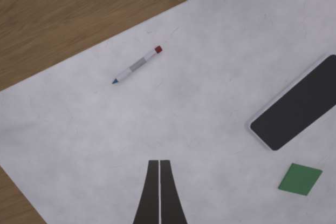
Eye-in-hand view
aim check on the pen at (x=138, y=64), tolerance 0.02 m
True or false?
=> false
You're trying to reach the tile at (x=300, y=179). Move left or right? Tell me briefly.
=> My answer: right.
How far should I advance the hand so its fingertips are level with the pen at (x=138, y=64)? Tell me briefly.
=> Roughly 0.217 m ahead of the tips.
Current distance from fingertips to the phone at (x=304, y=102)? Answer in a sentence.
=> The phone at (x=304, y=102) is 0.307 m away.
